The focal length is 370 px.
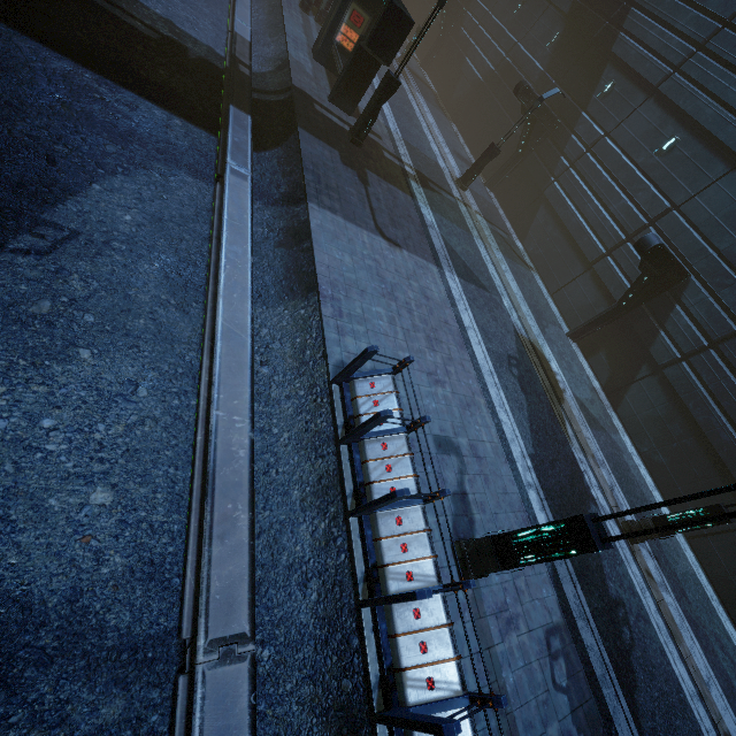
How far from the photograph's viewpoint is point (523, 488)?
29.6 feet

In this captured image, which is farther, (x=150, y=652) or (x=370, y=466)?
(x=370, y=466)

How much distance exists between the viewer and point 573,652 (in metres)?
7.18

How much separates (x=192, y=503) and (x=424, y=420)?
3754 mm

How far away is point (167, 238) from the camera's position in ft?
25.7

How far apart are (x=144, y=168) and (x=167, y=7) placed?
31.3 ft

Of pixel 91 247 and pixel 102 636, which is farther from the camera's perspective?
pixel 91 247

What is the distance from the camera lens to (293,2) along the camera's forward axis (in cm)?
1897

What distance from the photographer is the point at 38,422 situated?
4.97 metres

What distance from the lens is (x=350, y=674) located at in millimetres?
4898

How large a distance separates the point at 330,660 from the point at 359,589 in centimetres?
96

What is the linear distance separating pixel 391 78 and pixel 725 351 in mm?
15330

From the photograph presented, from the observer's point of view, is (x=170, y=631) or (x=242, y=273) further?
(x=242, y=273)

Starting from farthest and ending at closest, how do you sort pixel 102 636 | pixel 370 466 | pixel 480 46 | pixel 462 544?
pixel 480 46 > pixel 462 544 > pixel 370 466 > pixel 102 636

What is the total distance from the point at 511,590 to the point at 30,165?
1205 cm

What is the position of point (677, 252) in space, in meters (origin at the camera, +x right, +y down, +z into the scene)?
(12.92, -4.82, 15.34)

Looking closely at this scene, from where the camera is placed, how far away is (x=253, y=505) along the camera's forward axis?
5363 mm

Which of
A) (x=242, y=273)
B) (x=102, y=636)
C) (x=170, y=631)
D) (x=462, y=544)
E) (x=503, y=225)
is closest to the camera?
(x=102, y=636)

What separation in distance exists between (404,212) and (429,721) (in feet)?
44.2

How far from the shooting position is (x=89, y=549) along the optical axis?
15.2ft

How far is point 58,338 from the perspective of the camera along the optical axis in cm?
562

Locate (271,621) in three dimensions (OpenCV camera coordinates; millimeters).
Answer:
(-1371, 3620, 5254)

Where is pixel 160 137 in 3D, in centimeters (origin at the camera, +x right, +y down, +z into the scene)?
(-526, -584, 932)
